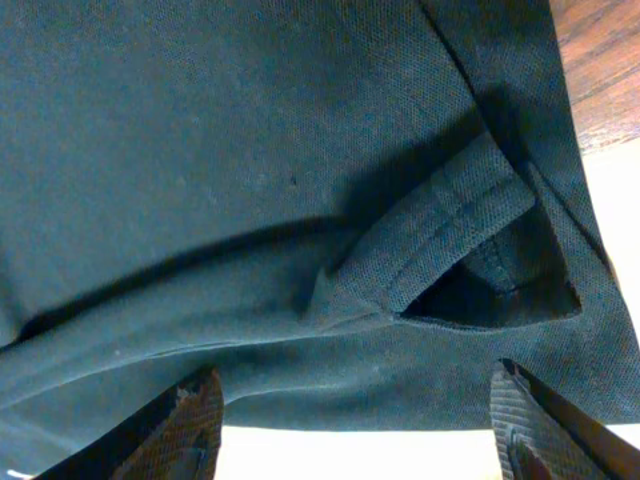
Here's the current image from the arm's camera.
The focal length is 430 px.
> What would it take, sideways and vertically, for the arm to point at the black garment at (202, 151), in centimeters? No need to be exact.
5 centimetres to the left / 4 centimetres up.
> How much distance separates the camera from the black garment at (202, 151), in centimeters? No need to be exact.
~15 centimetres.
